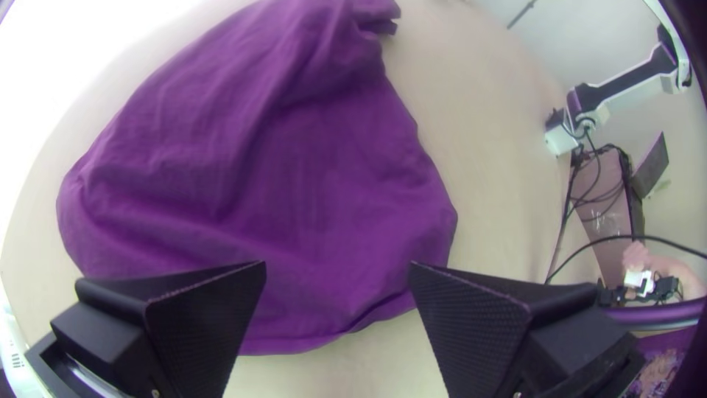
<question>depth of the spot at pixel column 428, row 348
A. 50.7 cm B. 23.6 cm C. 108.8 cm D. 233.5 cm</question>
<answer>B.</answer>
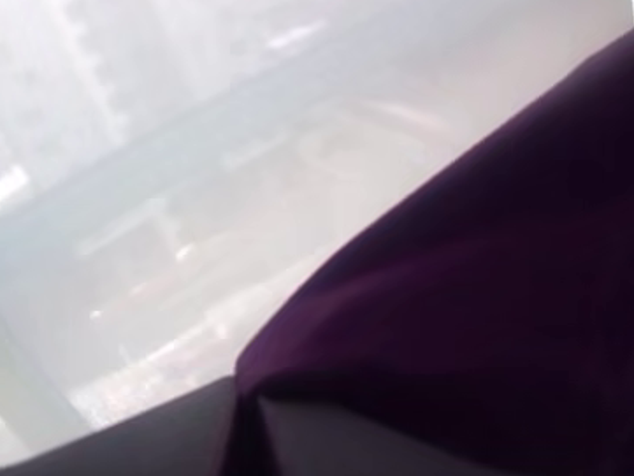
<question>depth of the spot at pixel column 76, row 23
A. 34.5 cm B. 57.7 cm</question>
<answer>B.</answer>
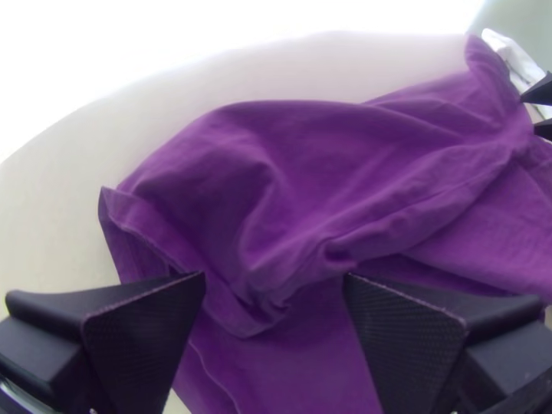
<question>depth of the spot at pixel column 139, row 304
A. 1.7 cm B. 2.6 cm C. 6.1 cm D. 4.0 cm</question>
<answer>C.</answer>
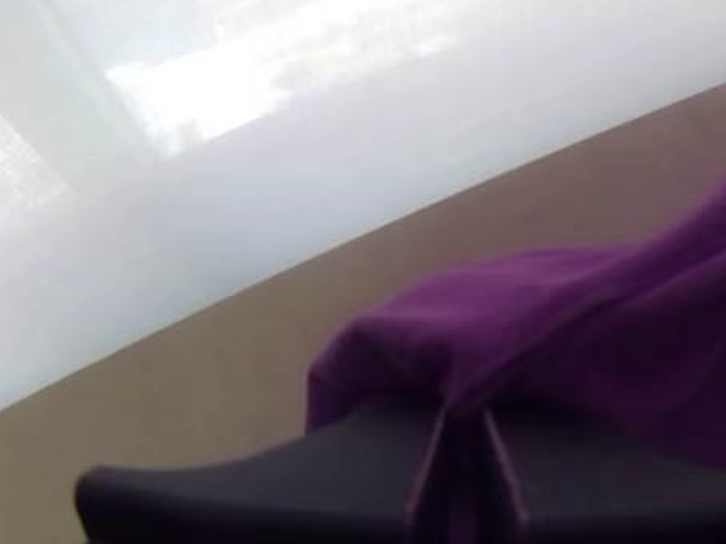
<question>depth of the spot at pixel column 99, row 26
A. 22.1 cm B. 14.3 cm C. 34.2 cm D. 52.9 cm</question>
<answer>C.</answer>
